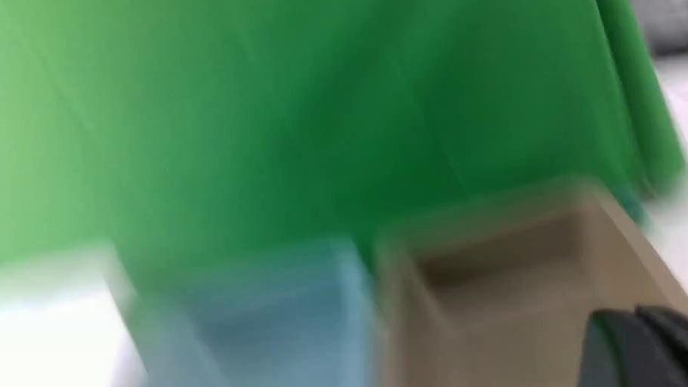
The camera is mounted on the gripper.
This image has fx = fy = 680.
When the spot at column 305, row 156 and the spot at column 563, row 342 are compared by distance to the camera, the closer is the spot at column 563, row 342.
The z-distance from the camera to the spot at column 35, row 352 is 82.2 cm.
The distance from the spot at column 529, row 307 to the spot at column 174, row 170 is 38.4 cm.
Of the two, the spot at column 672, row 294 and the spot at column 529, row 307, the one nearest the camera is the spot at column 672, row 294.
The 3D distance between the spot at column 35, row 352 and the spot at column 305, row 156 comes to 40.5 cm.
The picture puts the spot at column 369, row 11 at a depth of 61.9 cm.
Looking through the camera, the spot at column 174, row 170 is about 72.2 cm away.
